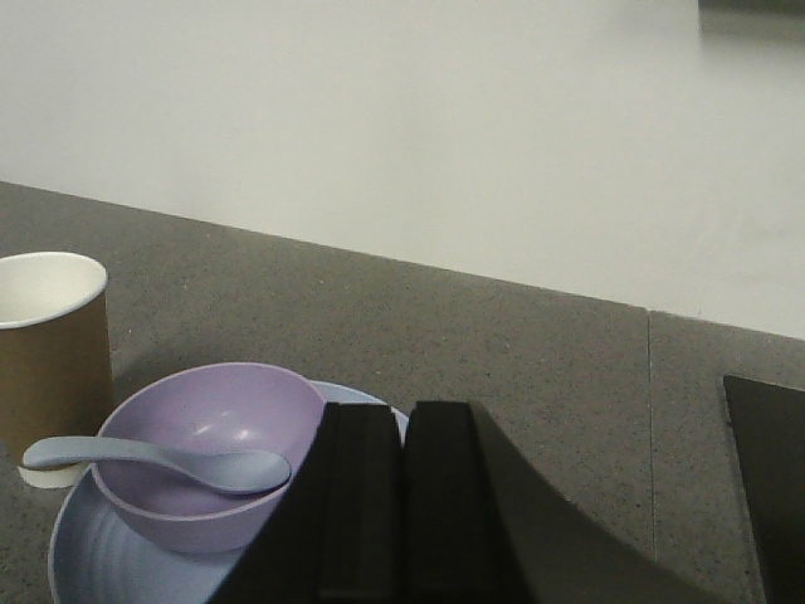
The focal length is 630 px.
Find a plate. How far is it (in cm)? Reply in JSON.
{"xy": [102, 563], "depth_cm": 34.3}
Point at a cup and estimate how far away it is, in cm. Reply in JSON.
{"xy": [54, 332], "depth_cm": 35.1}
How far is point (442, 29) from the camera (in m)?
0.606
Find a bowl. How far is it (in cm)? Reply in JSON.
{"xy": [219, 408], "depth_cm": 42.3}
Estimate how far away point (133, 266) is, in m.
0.681
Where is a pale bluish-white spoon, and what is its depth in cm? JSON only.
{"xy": [242, 472], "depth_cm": 39.8}
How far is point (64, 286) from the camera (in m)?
0.412
